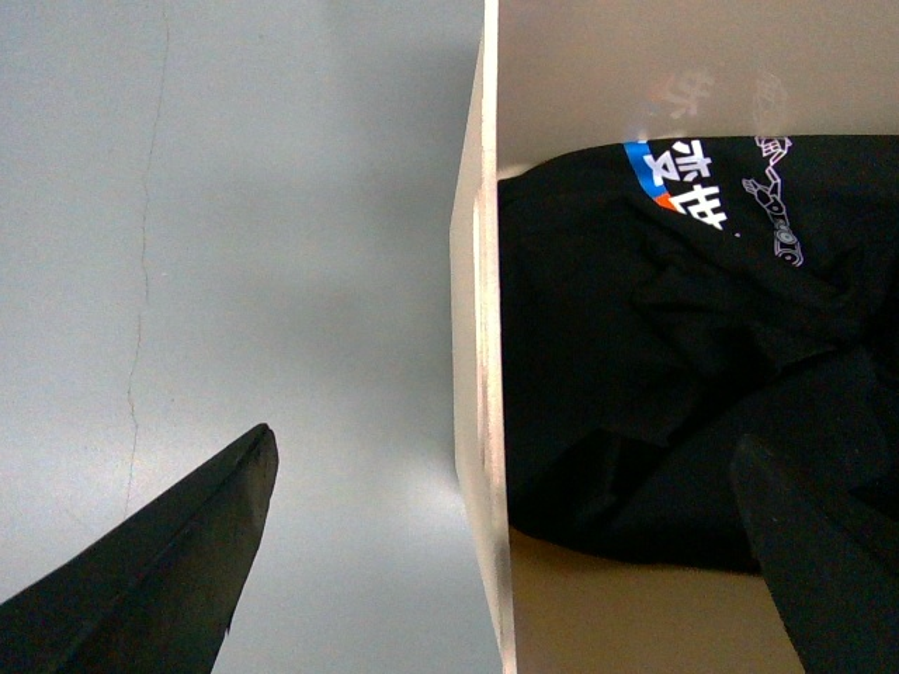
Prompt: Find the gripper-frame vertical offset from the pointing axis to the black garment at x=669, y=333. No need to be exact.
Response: The gripper should go 86 millimetres down.

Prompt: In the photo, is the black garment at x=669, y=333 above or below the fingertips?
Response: The black garment at x=669, y=333 appears above the fingertips in the photo.

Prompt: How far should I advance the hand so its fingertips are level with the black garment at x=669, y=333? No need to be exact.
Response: The black garment at x=669, y=333 is 199 millimetres ahead.

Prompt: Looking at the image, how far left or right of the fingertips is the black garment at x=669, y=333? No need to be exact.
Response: 115 millimetres right.

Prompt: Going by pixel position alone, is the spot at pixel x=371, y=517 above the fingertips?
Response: No.

